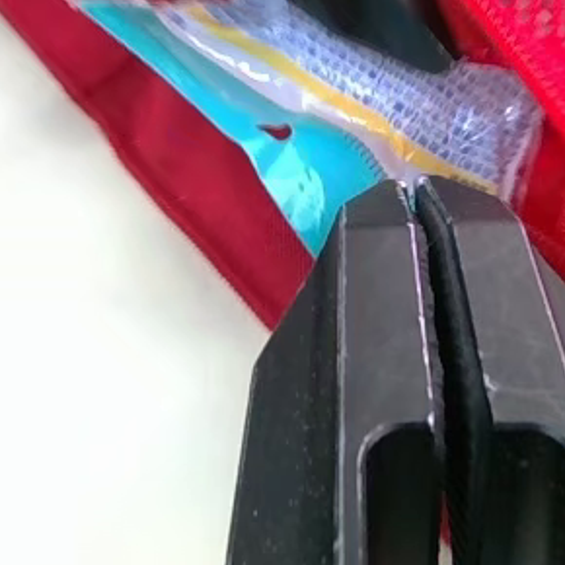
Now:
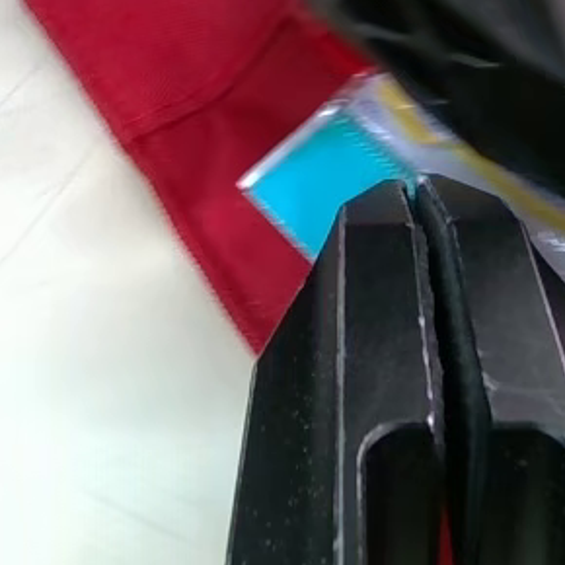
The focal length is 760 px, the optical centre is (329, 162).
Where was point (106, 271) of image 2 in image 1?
[64, 195]
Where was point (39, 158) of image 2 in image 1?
[6, 115]
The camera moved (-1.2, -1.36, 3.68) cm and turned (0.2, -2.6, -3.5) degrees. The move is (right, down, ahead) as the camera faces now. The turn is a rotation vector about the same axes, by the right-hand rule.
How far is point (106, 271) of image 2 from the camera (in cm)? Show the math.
Match in image 1: (64, 195)
Lens distortion: small
Without the rotation = (64, 195) rotated by (-0.2, 2.6, 3.5) degrees = (100, 182)
Disparity in y = 182 - 271 = -89 px
Pixels from centre = 182 - 162 = 20 px
Depth = (focal length * move down - pixels from centre * move ahead) / disparity = (760 * (-1.36) - 20 * 3.68) / (-89) = (-1033.6 - 73.6) / (-89) = -1107.2 / (-89) = 12.4 cm
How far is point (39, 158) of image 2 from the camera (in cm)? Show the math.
Match in image 1: (6, 115)
Lens distortion: small
Without the rotation = (6, 115) rotated by (-0.2, 2.6, 3.5) degrees = (49, 100)
Disparity in y = 100 - 158 = -58 px
Pixels from centre = 100 - 162 = -62 px
Depth = (focal length * move down - pixels from centre * move ahead) / disparity = (760 * (-1.36) - (-62) * 3.68) / (-58) = (-1033.6 - (-228.16)) / (-58) = -805.44 / (-58) = 13.9 cm
